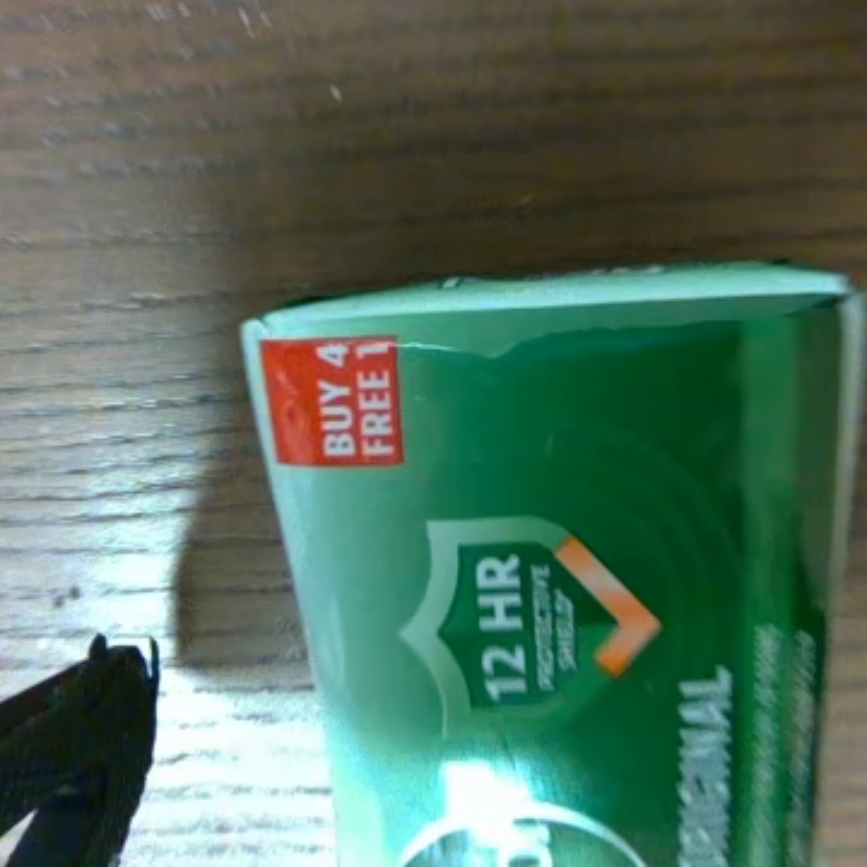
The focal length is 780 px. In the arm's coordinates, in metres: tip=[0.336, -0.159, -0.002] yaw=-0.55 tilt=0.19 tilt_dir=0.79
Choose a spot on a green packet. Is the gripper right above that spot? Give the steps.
Green packet: at (559, 441)
Spot straight below the gripper: (532, 716)
Gap right in the image ≈ 0.002 m
Gap up in the image ≈ 0.040 m
Image right, in the arm's axes = (cos(yaw), sin(yaw)) = (cos(-0.55), sin(-0.55)) = (0.853, -0.523)
Image up, in the arm's axes = (-sin(yaw), cos(yaw)) = (0.523, 0.853)
Move = gap right * image right + gap up * image up = 0.002 * (0.853, -0.523) + 0.040 * (0.523, 0.853) = (0.023, 0.033) m
Goal = tip + move = (0.336, -0.159) + (0.023, 0.033) = (0.359, -0.126) m
Distance to move = sqrt(0.023^2 + 0.033^2) = 0.040 m
Lined up (within 0.02 m)? 0.040 >= 0.02, so no
